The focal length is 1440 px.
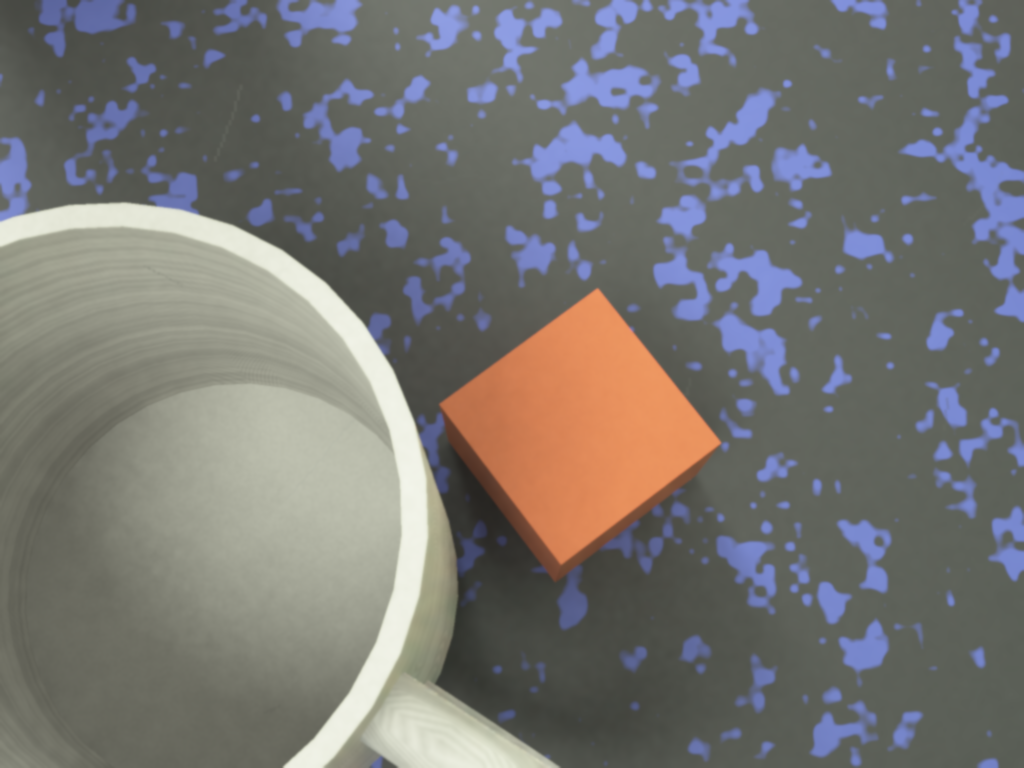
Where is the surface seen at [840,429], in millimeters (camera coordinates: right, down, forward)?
(60, 8, 264)

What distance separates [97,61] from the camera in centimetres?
28.1

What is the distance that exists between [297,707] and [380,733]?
0.078 meters

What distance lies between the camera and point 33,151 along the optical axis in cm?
27.6

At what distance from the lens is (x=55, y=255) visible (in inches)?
7.25

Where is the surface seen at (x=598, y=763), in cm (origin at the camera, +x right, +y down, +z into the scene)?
(1.5, 6.6, 25.1)

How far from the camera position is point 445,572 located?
0.212 m

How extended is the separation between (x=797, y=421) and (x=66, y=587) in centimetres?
13.5

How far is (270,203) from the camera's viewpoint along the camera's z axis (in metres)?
0.274

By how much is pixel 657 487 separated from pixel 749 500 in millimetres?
38

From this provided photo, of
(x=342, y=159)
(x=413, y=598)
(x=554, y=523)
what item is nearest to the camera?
(x=413, y=598)

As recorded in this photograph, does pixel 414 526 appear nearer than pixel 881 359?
Yes

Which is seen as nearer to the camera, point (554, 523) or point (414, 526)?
point (414, 526)

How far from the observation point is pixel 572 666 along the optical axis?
255 millimetres

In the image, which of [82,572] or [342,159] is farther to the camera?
[342,159]

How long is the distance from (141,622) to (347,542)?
3.9 cm

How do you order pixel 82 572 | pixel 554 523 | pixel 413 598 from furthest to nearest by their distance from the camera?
pixel 82 572, pixel 554 523, pixel 413 598

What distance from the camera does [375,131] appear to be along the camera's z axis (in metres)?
0.277

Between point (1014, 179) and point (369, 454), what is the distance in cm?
13.3

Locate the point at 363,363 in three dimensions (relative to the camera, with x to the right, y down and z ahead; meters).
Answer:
(-0.018, -0.002, 0.173)

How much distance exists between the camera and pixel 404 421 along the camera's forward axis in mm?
171

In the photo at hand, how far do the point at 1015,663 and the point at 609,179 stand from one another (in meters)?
0.115

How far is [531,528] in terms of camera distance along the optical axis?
0.231 m
